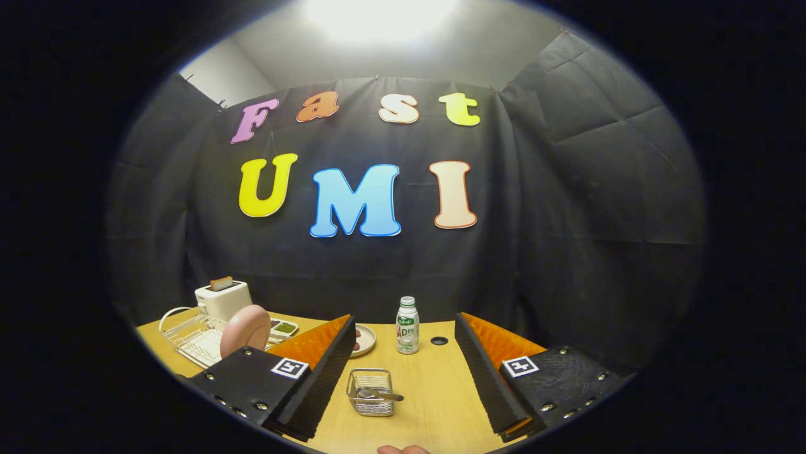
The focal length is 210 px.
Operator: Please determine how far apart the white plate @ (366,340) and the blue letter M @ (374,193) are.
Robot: approximately 22.7 in
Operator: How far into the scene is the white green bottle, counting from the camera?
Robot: approximately 18.4 in
